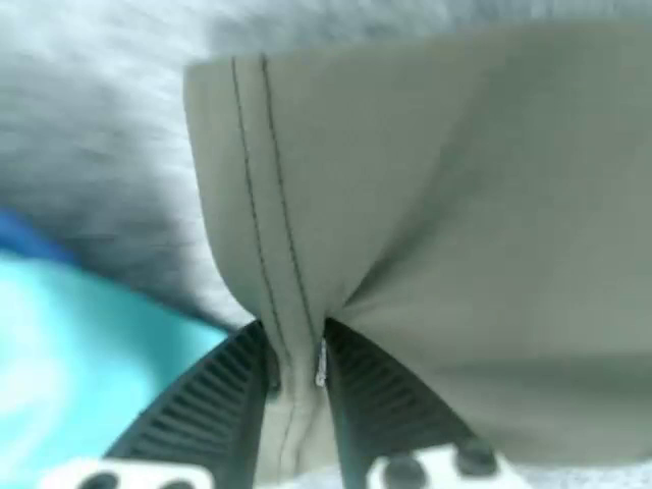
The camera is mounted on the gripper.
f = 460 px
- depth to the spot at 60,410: 11.2 centimetres
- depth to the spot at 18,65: 12.1 centimetres
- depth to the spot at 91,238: 14.6 centimetres
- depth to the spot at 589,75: 12.2 centimetres
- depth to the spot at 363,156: 12.7 centimetres
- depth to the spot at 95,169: 13.6 centimetres
